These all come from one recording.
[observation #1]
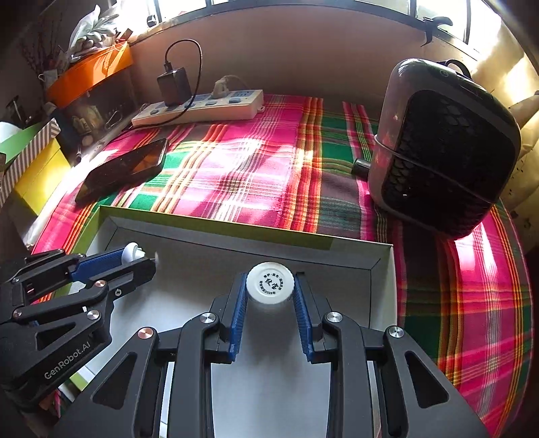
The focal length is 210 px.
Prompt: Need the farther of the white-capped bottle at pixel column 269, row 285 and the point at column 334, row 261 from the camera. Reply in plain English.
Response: The point at column 334, row 261 is further.

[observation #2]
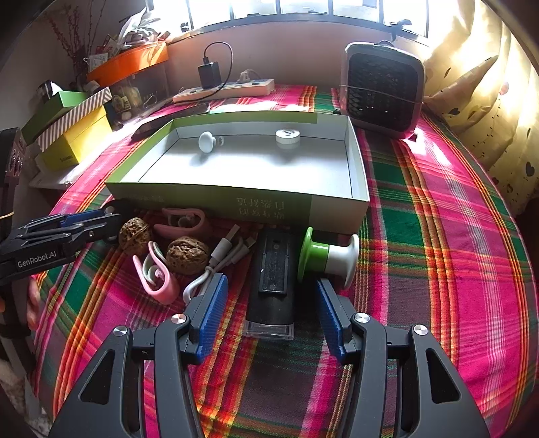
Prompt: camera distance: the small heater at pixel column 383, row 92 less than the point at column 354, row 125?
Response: yep

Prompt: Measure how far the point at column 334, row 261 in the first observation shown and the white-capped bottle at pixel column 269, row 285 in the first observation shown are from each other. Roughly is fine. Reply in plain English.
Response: Roughly 5 cm.

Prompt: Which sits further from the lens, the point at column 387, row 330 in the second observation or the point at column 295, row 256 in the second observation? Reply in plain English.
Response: The point at column 295, row 256 in the second observation is deeper.

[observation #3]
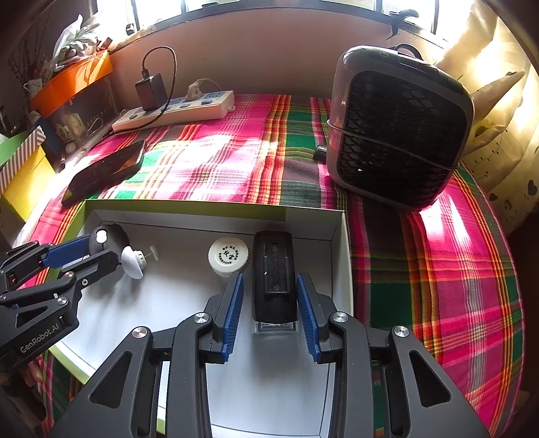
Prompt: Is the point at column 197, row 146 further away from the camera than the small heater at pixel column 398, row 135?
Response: yep

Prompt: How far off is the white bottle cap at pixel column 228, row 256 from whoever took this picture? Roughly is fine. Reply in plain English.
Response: 13 cm from the camera.

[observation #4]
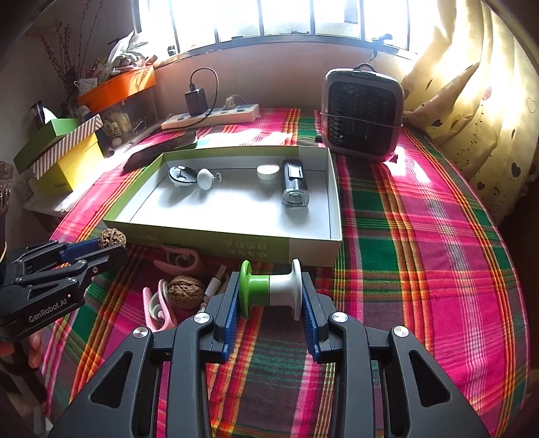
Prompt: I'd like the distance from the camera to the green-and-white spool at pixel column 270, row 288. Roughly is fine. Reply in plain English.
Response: About 10 cm from the camera.

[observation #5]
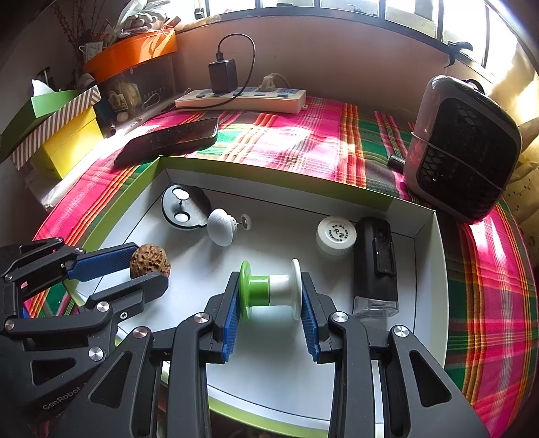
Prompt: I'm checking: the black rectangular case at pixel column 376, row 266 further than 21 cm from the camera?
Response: nope

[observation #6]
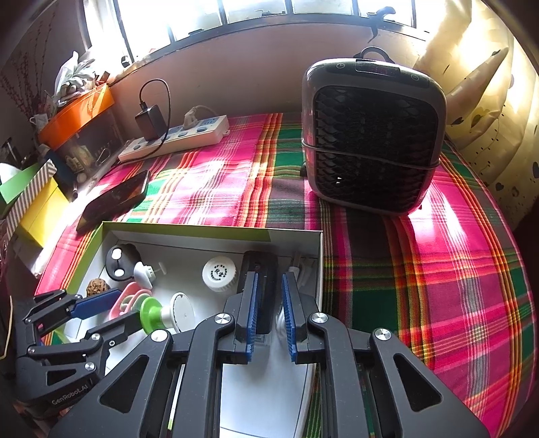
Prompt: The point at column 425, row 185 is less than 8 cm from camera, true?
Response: nope

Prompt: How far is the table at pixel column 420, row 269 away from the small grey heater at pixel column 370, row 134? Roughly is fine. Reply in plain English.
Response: 12 cm or so.

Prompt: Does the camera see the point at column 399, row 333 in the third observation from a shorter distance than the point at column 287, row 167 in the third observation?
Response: yep

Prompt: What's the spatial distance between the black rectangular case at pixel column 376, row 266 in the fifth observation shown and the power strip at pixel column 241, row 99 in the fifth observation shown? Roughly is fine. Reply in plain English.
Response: About 33 cm, straight-line.

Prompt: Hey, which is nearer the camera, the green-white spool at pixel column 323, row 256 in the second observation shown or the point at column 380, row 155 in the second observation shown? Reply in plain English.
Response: The green-white spool at pixel column 323, row 256 in the second observation shown is nearer.

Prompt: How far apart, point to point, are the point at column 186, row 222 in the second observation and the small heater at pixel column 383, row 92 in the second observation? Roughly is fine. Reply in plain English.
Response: It comes to 27 cm.

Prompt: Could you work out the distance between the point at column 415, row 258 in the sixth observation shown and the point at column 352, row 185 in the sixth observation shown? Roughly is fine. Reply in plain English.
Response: Just about 9 cm.

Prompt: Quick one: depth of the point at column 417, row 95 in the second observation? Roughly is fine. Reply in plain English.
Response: Maybe 17 cm.

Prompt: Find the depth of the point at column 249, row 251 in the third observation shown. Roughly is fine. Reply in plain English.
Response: Approximately 15 cm.

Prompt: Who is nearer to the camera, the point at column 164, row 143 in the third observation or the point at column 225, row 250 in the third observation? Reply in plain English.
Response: The closer one is the point at column 225, row 250 in the third observation.

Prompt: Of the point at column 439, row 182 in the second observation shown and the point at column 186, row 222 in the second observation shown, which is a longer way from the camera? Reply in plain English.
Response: The point at column 439, row 182 in the second observation shown, it's more distant.

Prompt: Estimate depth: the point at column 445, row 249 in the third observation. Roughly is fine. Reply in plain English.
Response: It's roughly 14 cm from the lens.

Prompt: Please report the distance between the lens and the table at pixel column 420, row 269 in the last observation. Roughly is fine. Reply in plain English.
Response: Close to 14 cm.

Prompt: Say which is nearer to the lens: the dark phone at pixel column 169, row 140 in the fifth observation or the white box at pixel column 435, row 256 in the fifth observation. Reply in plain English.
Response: The white box is nearer.

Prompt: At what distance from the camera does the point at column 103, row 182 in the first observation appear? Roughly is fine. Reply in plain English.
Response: Maybe 21 cm.

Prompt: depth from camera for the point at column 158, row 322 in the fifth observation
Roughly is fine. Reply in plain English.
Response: Depth: 11 cm.

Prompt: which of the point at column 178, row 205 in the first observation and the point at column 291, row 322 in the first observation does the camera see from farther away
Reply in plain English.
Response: The point at column 178, row 205 in the first observation is further.

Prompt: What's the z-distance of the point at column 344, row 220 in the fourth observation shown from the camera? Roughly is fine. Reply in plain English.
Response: I'd say 20 cm.

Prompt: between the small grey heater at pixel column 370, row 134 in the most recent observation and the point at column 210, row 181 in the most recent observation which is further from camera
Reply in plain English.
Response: The point at column 210, row 181 in the most recent observation is deeper.

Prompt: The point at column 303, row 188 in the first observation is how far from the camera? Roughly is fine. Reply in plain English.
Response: Somewhere near 18 cm.

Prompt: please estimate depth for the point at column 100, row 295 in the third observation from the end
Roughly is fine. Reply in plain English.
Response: Roughly 15 cm.

